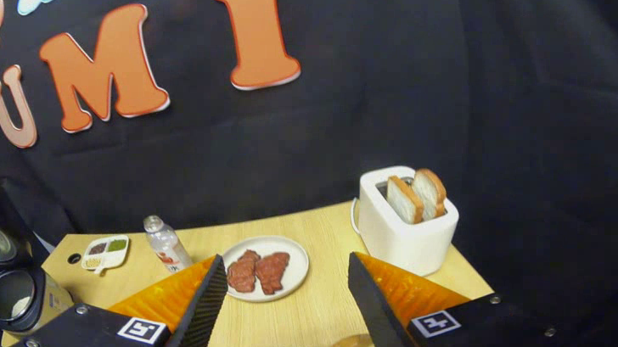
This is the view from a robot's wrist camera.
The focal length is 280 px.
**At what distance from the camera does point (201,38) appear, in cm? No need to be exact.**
49cm

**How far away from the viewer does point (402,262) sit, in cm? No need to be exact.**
42cm

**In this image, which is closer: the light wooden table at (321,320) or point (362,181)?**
The light wooden table at (321,320)

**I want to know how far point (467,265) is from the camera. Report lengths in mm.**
458mm

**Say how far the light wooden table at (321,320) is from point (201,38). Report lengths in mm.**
688mm

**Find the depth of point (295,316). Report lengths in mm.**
434mm

